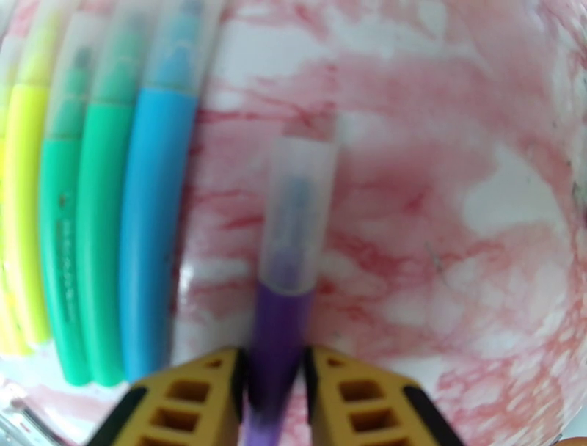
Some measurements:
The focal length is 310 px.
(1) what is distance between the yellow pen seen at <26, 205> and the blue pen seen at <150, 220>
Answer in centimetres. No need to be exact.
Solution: Estimated: 5 centimetres.
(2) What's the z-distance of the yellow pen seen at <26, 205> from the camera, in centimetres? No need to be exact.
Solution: 7 centimetres.
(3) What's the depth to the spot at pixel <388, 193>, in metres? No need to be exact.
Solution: 0.08 metres from the camera.
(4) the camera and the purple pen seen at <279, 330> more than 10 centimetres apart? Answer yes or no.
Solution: no
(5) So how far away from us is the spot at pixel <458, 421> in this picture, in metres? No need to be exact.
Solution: 0.11 metres, roughly.
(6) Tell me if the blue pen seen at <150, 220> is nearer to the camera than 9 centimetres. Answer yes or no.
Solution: yes
